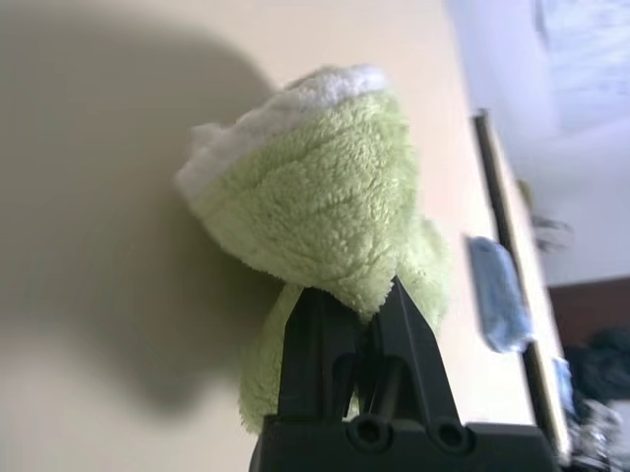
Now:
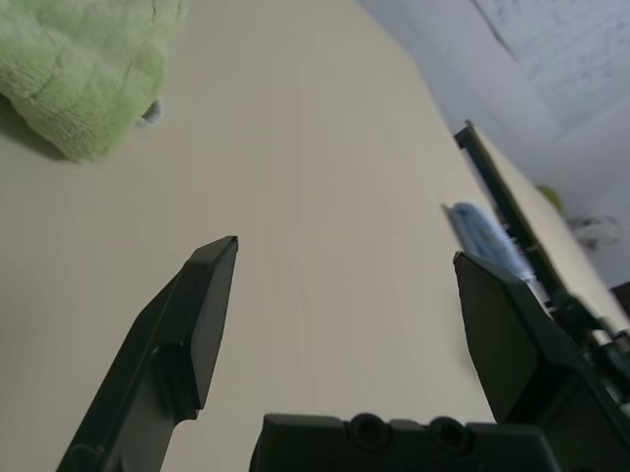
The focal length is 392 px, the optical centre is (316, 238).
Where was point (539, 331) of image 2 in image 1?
on the gripper
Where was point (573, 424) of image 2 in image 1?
on the gripper
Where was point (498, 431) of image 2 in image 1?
on the gripper
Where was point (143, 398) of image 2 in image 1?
on the gripper
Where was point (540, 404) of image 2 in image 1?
on the gripper
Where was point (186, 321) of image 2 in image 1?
on the gripper
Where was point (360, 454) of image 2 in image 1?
on the gripper
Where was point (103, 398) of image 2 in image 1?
on the gripper
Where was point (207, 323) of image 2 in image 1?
on the gripper
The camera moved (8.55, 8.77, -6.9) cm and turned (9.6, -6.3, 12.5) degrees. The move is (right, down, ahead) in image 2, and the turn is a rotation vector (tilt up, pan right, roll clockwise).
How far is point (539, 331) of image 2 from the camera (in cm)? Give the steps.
Match in image 1: it moves with the camera, so can't triangulate
Estimated depth ≈ 8.6 cm
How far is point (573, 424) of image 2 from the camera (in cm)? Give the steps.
Match in image 1: it moves with the camera, so can't triangulate
Estimated depth ≈ 7.7 cm
